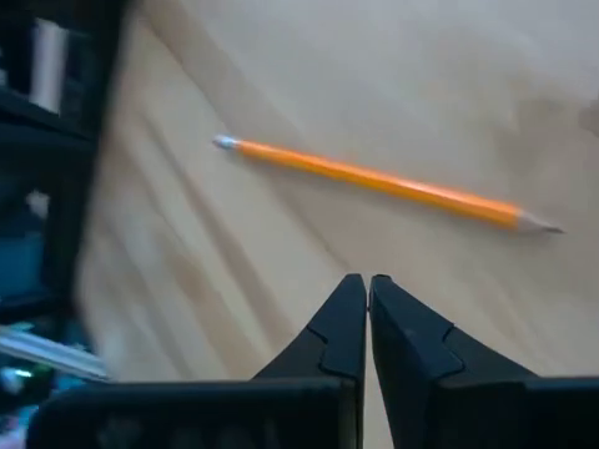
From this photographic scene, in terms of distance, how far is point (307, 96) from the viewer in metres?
0.204

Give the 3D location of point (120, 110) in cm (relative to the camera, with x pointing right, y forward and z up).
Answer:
(-15.9, 38.0, 10.2)

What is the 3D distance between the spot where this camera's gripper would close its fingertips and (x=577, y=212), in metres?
0.073

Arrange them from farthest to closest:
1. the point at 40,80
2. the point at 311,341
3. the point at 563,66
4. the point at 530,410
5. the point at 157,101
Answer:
the point at 40,80, the point at 157,101, the point at 563,66, the point at 311,341, the point at 530,410

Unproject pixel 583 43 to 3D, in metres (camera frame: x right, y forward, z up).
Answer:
(0.086, 0.115, 0.055)

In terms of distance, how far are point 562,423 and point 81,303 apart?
0.617 meters

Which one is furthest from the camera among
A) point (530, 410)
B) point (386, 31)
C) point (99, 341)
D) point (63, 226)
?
point (99, 341)

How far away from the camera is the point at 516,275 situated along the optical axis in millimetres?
139

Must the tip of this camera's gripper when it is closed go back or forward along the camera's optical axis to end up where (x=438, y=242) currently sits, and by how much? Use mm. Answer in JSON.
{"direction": "forward", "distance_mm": 53}

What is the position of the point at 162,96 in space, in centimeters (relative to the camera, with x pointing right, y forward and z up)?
(-10.3, 32.0, 9.7)

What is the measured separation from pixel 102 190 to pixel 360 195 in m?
0.343

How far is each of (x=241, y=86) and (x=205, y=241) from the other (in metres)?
0.114

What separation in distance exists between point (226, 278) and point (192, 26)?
169mm

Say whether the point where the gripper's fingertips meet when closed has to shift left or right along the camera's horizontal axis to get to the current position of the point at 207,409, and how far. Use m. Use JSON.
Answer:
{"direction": "left", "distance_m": 0.028}

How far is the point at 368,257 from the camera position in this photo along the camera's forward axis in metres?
0.189

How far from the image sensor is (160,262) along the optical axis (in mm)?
364

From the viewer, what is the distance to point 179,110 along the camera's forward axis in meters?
0.303

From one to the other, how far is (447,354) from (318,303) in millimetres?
158

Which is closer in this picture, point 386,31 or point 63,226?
point 386,31

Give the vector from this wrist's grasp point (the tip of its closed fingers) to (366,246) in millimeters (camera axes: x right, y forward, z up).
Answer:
(11, 81, 8)

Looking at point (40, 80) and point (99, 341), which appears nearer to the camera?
point (40, 80)

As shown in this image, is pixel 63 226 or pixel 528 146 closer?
pixel 528 146

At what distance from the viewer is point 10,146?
0.609 ft

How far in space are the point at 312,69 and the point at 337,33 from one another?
0.021m

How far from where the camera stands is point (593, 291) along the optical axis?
0.398ft

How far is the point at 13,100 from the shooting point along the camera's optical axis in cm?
19.2

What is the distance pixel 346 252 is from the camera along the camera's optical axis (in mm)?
199
